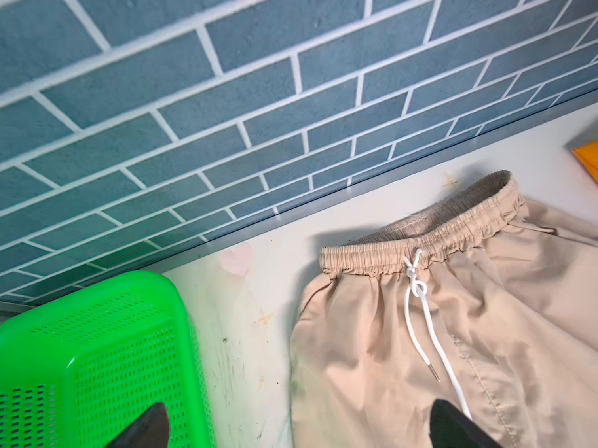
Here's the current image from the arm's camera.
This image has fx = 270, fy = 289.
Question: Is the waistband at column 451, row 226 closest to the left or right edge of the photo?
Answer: right

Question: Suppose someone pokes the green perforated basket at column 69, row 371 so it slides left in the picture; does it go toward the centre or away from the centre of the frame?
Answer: away from the centre

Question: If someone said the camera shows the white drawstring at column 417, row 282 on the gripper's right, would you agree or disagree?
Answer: agree

